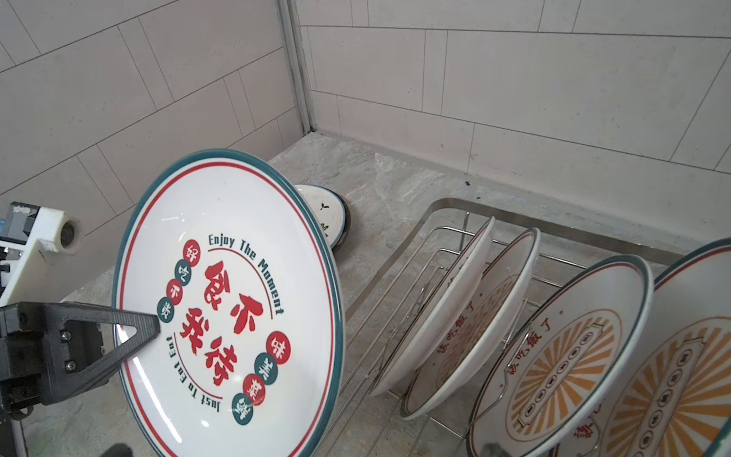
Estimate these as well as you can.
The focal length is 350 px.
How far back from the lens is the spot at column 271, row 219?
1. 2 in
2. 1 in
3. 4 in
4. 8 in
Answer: 4
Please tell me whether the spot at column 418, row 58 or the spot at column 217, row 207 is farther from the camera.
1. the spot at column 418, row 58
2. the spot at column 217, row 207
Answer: 1
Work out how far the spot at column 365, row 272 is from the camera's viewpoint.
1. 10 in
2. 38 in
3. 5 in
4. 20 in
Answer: 4
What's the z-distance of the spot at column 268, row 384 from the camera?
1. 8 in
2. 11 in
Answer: 1
